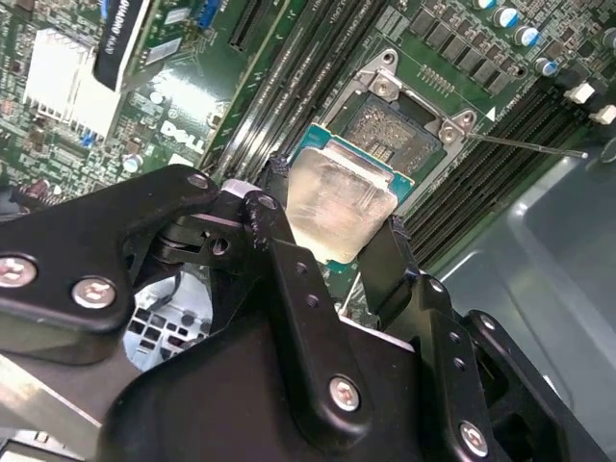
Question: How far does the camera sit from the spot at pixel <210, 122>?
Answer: 8.4 inches.

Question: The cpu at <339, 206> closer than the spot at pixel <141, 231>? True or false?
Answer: False.

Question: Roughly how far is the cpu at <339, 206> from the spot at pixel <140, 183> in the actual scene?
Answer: My estimate is 3.0 inches.

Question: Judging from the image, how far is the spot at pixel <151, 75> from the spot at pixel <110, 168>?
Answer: I'd say 3.6 inches.

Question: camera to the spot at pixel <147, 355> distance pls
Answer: 11.0 inches.

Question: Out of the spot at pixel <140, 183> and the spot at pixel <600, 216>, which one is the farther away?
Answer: It's the spot at pixel <600, 216>.

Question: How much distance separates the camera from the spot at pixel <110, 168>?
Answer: The camera is 9.1 inches from the spot at pixel <110, 168>.

